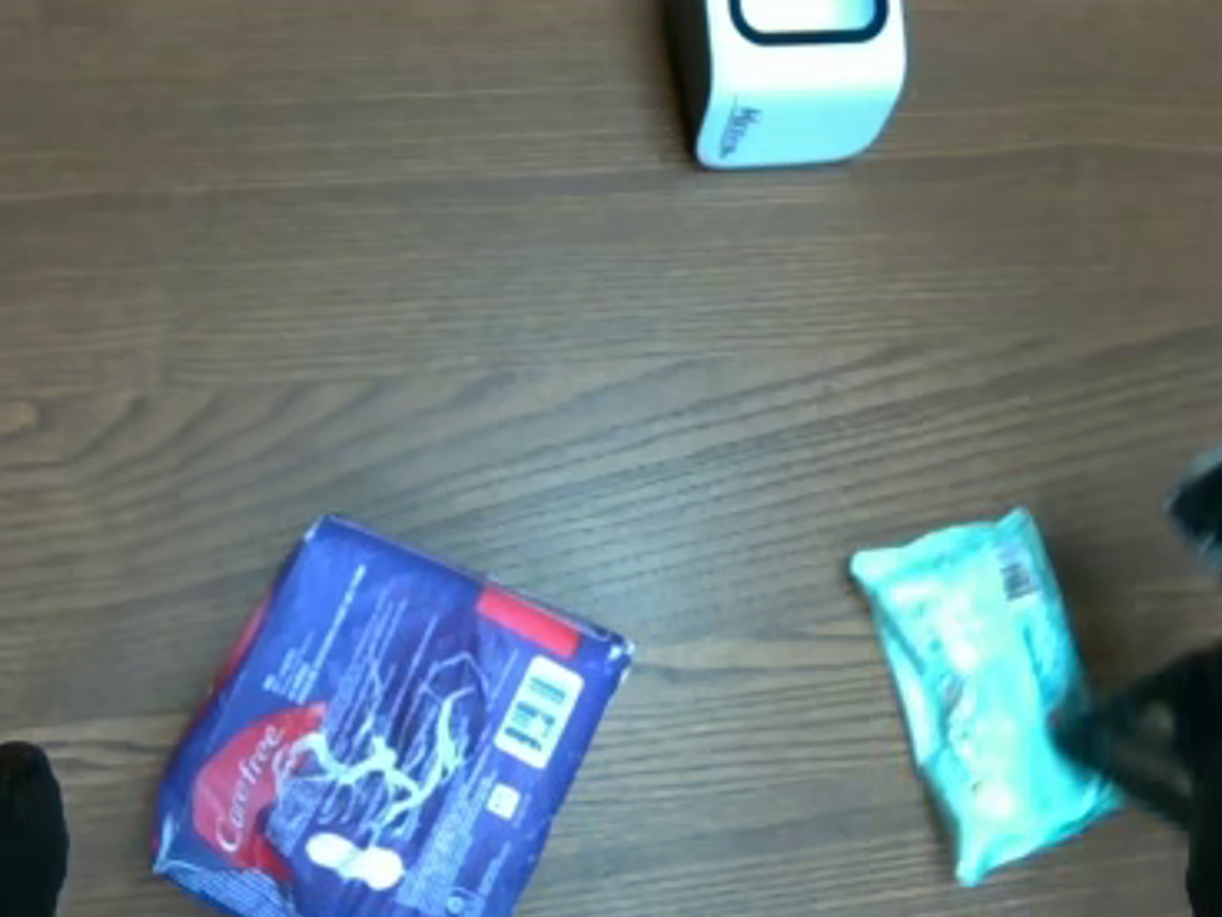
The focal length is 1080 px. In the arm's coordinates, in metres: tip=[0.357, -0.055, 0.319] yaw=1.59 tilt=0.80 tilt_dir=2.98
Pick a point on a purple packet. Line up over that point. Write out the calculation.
Purple packet: pixel (386, 739)
Spot straight below the gripper: (445, 794)
Error right in the picture ≈ -0.020 m
Error up in the picture ≈ 0.016 m
Picture right, in the arm's axes = (cos(yaw), sin(yaw)) = (cos(1.59), sin(1.59)) = (-0.019, 1.000)
Picture up, in the arm's axes = (-sin(yaw), cos(yaw)) = (-1.000, -0.019)
Move = error right · picture right + error up · picture up = -0.020 · (-0.019, 1.000) + 0.016 · (-1.000, -0.019) = (-0.016, -0.020) m
Target = tip + move = (0.357, -0.055) + (-0.016, -0.020) = (0.341, -0.075) m
Distance to move = √((-0.016)² + (-0.020)²) = 0.026 m
Lined up before the move (within 0.02 m)? 0.026 ≥ 0.02, so no
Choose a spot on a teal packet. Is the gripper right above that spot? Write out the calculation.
Teal packet: pixel (961, 589)
Spot straight below the gripper: (445, 794)
Error right in the picture ≈ 0.209 m
Error up in the picture ≈ 0.083 m
Picture right, in the arm's axes = (cos(yaw), sin(yaw)) = (cos(1.59), sin(1.59)) = (-0.019, 1.000)
Picture up, in the arm's axes = (-sin(yaw), cos(yaw)) = (-1.000, -0.019)
Move = error right · picture right + error up · picture up = 0.209 · (-0.019, 1.000) + 0.083 · (-1.000, -0.019) = (-0.087, 0.207) m
Target = tip + move = (0.357, -0.055) + (-0.087, 0.207) = (0.270, 0.152) m
Distance to move = √((-0.087)² + 0.207²) = 0.225 m
Lined up (within 0.02 m)? 0.225 ≥ 0.02, so no
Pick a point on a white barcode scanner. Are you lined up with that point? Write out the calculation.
White barcode scanner: pixel (785, 11)
Spot straight below the gripper: (445, 794)
Error right in the picture ≈ 0.120 m
Error up in the picture ≈ 0.311 m
Picture right, in the arm's axes = (cos(yaw), sin(yaw)) = (cos(1.59), sin(1.59)) = (-0.019, 1.000)
Picture up, in the arm's axes = (-sin(yaw), cos(yaw)) = (-1.000, -0.019)
Move = error right · picture right + error up · picture up = 0.120 · (-0.019, 1.000) + 0.311 · (-1.000, -0.019) = (-0.313, 0.114) m
Target = tip + move = (0.357, -0.055) + (-0.313, 0.114) = (0.044, 0.059) m
Distance to move = √((-0.313)² + 0.114²) = 0.333 m
Lined up (within 0.02 m)? 0.333 ≥ 0.02, so no
